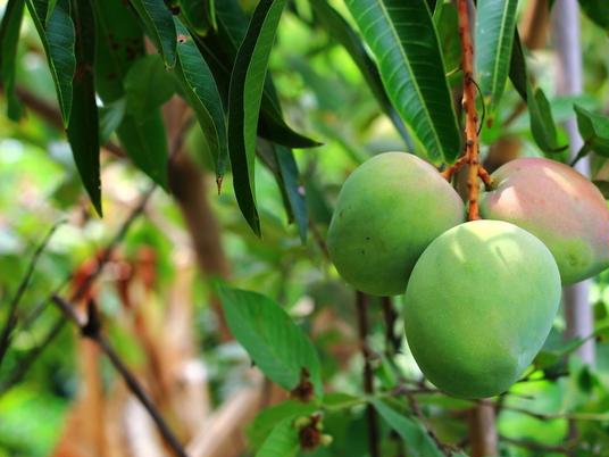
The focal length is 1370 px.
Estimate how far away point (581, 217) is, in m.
0.943
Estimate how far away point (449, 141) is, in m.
0.893
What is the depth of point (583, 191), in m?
0.959
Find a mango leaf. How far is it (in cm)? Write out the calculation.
Location: (201, 97)
Edges: (176, 18), (220, 181)
Apparent size = √((220 − 176)² + (181 − 18)²) = 169 px
Real size ≈ 11.0 cm
Distance from the camera = focal length × real size / apparent size = 1370 × 11.0 / 169 = 89.2 cm
